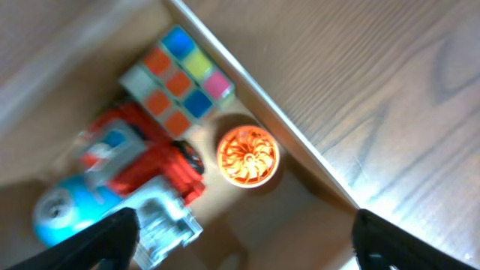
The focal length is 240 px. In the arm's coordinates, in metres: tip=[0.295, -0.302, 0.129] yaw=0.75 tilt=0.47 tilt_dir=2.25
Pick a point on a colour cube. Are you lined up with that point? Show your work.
Colour cube: at (175, 82)
Spot straight below the gripper: (236, 177)
Error right in the picture: about -0.044 m
Error up in the picture: about 0.071 m
Picture right, in the arm's axes = (cos(yaw), sin(yaw)) = (cos(0.75), sin(0.75)) = (0.732, 0.682)
Picture up, in the arm's axes = (-sin(yaw), cos(yaw)) = (-0.682, 0.732)
Move = error right * picture right + error up * picture up = -0.044 * (0.732, 0.682) + 0.071 * (-0.682, 0.732) = (-0.081, 0.022) m
New position = tip + move = (0.295, -0.302) + (-0.081, 0.022) = (0.214, -0.280) m
Length of the move = sqrt((-0.081)^2 + 0.022^2) = 0.084 m
Lined up (within 0.02 m)? 0.084 >= 0.02, so no
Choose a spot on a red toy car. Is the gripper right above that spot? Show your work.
Red toy car: at (170, 160)
Spot straight below the gripper: (236, 177)
Error right in the picture: about -0.047 m
Error up in the picture: about 0.017 m
Picture right, in the arm's axes = (cos(yaw), sin(yaw)) = (cos(0.75), sin(0.75)) = (0.732, 0.682)
Picture up, in the arm's axes = (-sin(yaw), cos(yaw)) = (-0.682, 0.732)
Move = error right * picture right + error up * picture up = -0.047 * (0.732, 0.682) + 0.017 * (-0.682, 0.732) = (-0.046, -0.020) m
New position = tip + move = (0.295, -0.302) + (-0.046, -0.020) = (0.249, -0.322) m
Length of the move = sqrt((-0.046)^2 + (-0.020)^2) = 0.050 m
Lined up (within 0.02 m)? 0.050 >= 0.02, so no
